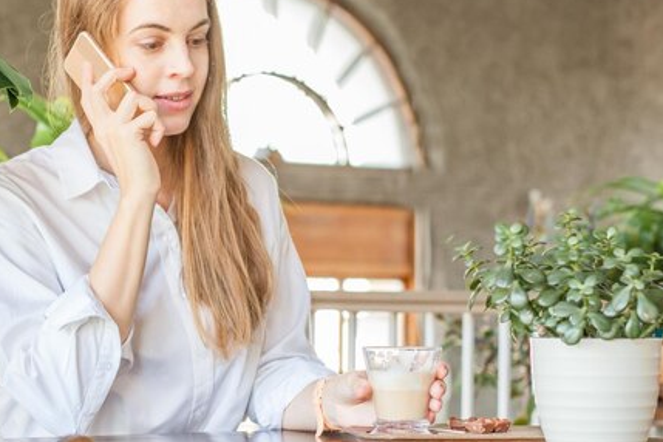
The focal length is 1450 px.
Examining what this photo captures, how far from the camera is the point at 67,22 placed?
83.3 inches

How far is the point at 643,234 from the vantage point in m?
4.28

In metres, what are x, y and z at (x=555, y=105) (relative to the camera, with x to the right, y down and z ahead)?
(1.59, -0.82, 10.29)

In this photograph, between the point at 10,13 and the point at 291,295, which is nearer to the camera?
the point at 291,295

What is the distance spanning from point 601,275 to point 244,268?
71 cm

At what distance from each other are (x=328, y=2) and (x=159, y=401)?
7473mm

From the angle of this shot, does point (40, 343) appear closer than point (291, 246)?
Yes

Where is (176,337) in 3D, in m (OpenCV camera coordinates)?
(-0.22, 0.16, 2.02)

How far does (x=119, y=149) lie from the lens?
75.1 inches

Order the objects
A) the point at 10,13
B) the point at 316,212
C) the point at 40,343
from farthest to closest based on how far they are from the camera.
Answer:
the point at 316,212
the point at 10,13
the point at 40,343

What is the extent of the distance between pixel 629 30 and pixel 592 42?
86 centimetres

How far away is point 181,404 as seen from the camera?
2.03 m

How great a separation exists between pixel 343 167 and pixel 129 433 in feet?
24.2

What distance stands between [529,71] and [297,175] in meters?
2.08

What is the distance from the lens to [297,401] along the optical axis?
2.03 m

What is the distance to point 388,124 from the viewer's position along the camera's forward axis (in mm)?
9672

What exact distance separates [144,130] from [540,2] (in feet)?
28.2

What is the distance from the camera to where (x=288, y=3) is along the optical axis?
359 inches

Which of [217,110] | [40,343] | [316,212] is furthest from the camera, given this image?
[316,212]

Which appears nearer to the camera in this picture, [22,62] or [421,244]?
[22,62]

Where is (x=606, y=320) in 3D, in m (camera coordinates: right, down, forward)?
(0.28, 0.10, 1.50)

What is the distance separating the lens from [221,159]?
2151mm

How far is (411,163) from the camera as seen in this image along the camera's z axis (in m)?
9.70
